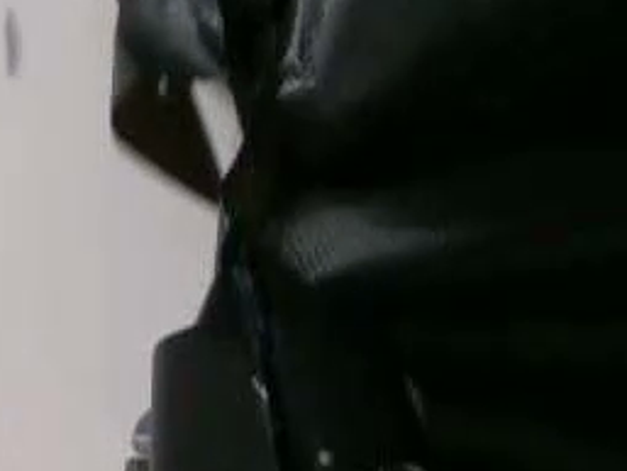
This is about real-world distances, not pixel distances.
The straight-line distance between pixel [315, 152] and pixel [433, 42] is 2.2 cm.
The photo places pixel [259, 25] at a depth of 14.5 cm.
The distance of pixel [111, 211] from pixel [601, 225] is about 16.6 cm.
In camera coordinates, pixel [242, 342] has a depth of 12.0 cm.
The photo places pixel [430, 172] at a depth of 12.9 cm.
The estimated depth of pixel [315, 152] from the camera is 13.1 cm.
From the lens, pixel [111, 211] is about 25.3 cm away.
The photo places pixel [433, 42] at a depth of 12.2 cm.
